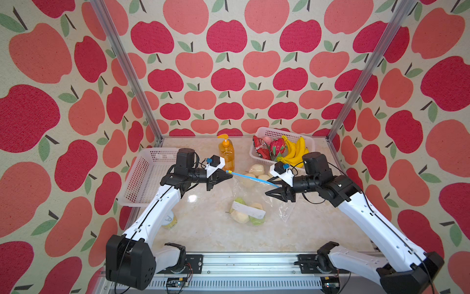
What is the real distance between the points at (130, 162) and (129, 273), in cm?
65.4
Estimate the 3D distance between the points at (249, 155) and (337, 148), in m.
0.624
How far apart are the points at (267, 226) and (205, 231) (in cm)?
29.8
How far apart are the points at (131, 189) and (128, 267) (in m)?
0.572
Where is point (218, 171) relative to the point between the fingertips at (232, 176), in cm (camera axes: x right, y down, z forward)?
-5.2, -2.4, -3.5
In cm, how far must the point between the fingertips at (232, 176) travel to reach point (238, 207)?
13.6
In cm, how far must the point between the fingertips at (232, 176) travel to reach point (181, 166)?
20.4
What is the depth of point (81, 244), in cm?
64.4
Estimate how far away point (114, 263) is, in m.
0.405
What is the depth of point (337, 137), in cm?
118.8
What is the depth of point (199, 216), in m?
0.892
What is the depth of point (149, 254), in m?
0.419
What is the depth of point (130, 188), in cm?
90.6
